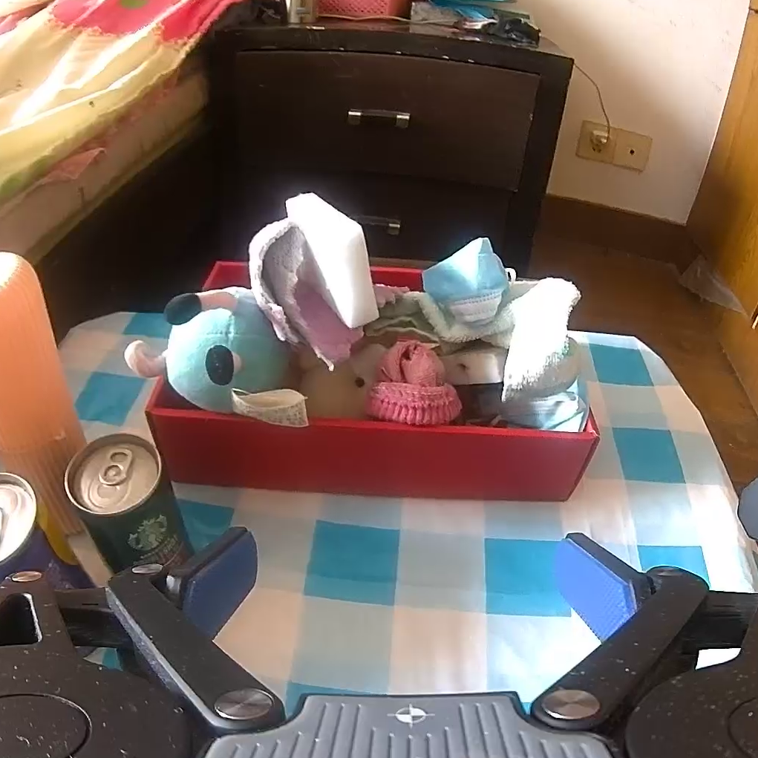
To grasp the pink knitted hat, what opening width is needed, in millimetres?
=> 48 millimeters
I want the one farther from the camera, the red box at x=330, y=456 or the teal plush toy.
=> The red box
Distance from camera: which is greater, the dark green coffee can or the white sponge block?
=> The white sponge block
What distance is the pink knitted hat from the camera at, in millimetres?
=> 320 millimeters
